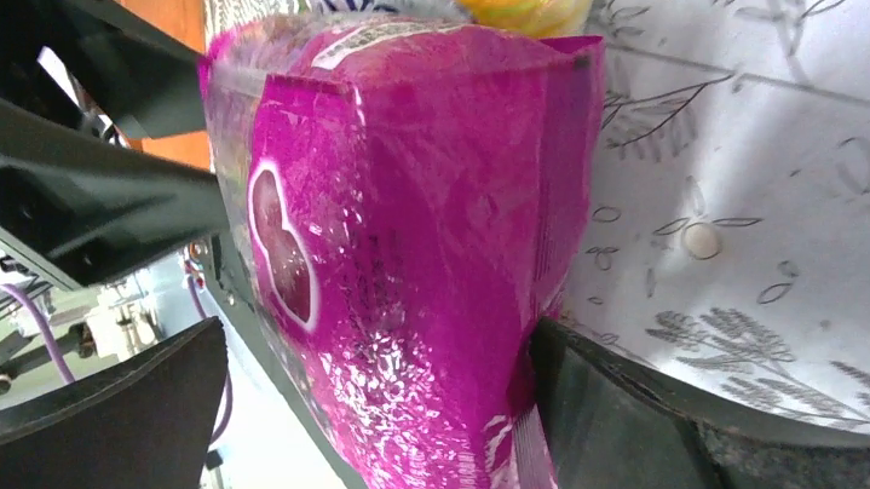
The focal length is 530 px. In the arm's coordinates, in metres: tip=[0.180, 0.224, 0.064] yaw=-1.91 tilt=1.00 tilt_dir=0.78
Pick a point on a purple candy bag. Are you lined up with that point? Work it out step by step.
Purple candy bag: at (404, 130)
Spot straight below the gripper: (376, 324)
Gap right in the picture: about 0.031 m
Gap up in the picture: about 0.065 m
Picture right, in the arm's axes = (cos(yaw), sin(yaw)) = (cos(-1.91), sin(-1.91)) = (-0.333, -0.943)
Picture up, in the arm's axes = (-sin(yaw), cos(yaw)) = (0.943, -0.333)
Move = gap right * picture right + gap up * picture up = 0.031 * (-0.333, -0.943) + 0.065 * (0.943, -0.333) = (0.051, -0.051) m
New position = tip + move = (0.180, 0.224) + (0.051, -0.051) = (0.231, 0.173) m
Distance to move = sqrt(0.051^2 + (-0.051)^2) = 0.072 m
Lined up (within 0.02 m)? 0.072 >= 0.02, so no
